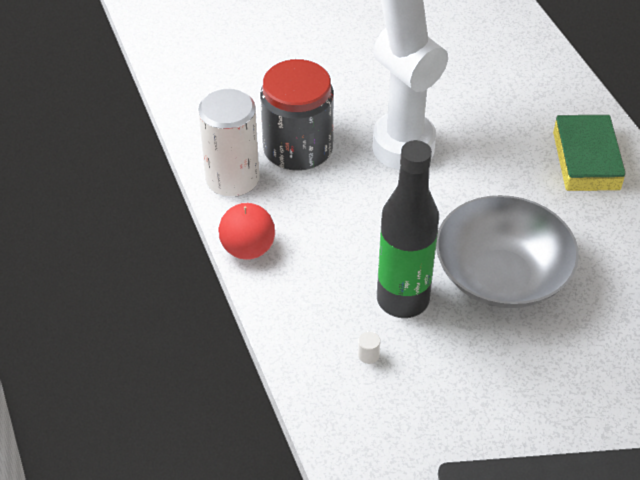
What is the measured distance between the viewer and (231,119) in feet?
4.403

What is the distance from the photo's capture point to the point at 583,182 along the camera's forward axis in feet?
4.673

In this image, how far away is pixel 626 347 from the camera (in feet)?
4.225

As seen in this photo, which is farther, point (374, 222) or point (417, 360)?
point (374, 222)

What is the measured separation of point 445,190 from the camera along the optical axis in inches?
56.63

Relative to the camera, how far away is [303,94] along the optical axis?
1.383 meters

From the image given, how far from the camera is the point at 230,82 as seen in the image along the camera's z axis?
1.564 m

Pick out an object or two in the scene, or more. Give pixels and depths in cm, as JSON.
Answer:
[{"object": "cylinder", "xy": [369, 347], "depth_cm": 125.3}, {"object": "jar", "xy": [297, 114], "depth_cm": 138.5}]

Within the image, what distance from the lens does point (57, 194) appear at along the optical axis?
2.712 m

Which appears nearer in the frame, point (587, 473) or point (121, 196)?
point (587, 473)

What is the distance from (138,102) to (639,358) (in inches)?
73.73

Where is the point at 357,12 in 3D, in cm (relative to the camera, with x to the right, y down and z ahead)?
(5.2, -31.8, 165.9)

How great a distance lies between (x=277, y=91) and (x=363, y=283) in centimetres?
24.7

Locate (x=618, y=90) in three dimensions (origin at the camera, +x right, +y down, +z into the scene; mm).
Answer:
(740, -370, 2945)

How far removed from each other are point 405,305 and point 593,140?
346 mm

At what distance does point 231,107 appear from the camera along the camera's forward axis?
53.35 inches

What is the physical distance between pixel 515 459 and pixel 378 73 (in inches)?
23.65
